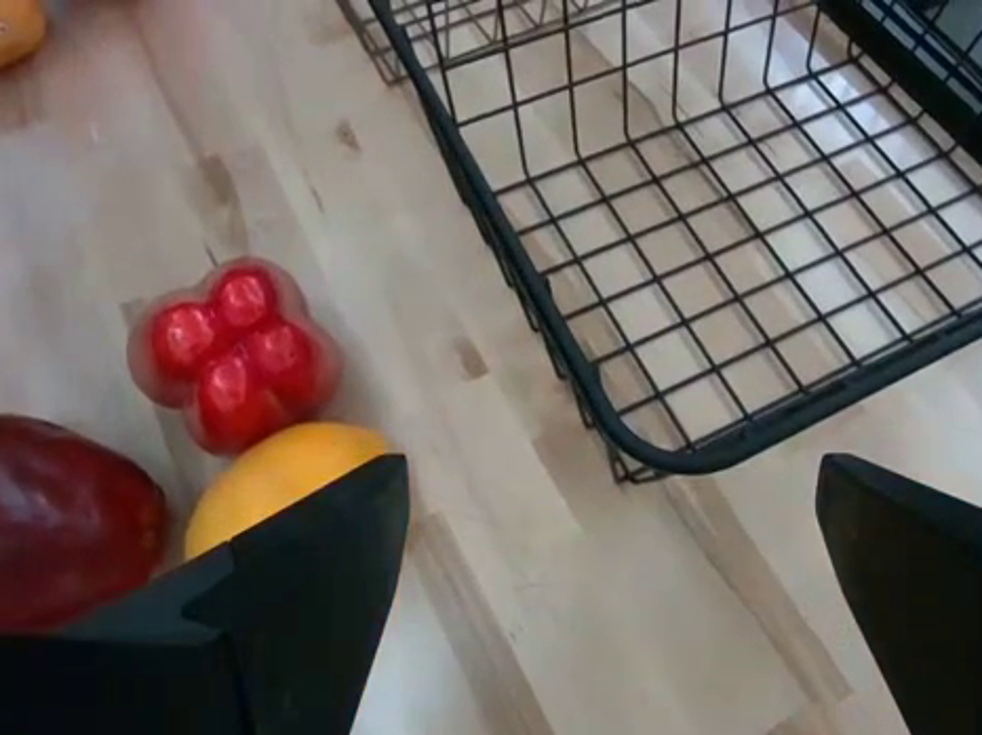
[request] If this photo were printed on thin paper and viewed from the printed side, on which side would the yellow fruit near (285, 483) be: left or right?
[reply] Left
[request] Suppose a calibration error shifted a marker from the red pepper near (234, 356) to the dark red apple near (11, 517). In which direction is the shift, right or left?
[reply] Left
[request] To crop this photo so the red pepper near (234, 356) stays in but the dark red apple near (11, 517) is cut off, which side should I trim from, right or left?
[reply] Left
